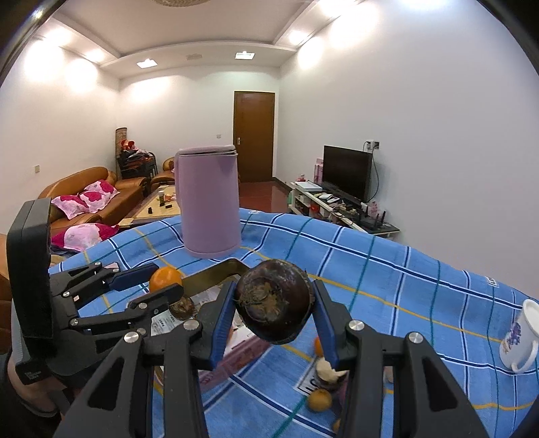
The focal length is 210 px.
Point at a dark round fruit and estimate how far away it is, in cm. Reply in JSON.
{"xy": [274, 295], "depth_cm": 9.7}
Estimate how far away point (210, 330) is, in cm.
7.6
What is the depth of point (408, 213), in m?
1.335
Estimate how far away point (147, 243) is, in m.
0.424
